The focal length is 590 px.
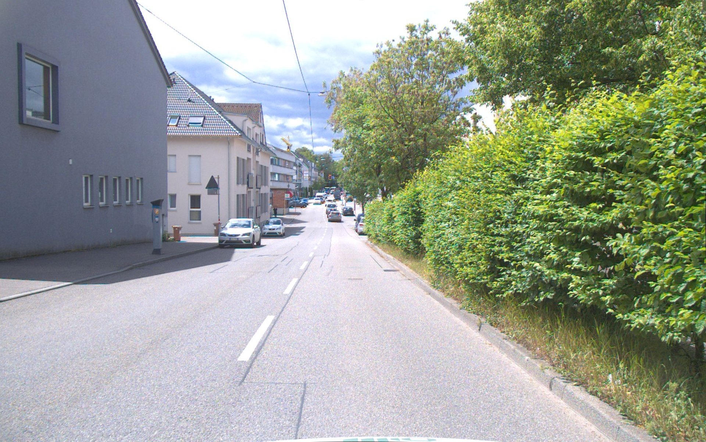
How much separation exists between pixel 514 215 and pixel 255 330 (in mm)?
3842

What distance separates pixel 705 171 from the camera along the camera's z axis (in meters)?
3.56

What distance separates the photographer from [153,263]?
64.3 feet

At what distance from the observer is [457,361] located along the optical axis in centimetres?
655

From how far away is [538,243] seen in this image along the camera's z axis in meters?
6.39

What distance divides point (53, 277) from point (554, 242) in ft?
42.8

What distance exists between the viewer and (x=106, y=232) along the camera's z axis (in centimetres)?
2551

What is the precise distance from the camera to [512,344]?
7002 mm

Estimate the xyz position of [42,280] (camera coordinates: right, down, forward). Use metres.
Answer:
(-7.52, 1.43, 14.10)

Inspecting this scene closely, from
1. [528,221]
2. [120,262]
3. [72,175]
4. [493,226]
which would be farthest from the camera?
[72,175]

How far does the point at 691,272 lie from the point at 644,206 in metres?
0.73

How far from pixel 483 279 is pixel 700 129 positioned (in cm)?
536

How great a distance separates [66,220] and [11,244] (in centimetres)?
377

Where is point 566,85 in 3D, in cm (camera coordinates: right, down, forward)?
(417, -253, 1196)

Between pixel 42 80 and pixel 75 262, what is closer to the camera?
pixel 75 262

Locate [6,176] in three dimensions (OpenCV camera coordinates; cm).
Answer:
(-1058, -118, 1783)

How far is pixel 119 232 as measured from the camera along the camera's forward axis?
2714cm

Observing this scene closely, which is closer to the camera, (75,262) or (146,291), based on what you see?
(146,291)

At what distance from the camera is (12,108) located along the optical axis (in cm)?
1811

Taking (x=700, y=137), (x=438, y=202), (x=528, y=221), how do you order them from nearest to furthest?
(x=700, y=137)
(x=528, y=221)
(x=438, y=202)

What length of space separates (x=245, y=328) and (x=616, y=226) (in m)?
5.27

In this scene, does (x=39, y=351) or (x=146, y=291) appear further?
(x=146, y=291)

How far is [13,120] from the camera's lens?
59.5ft
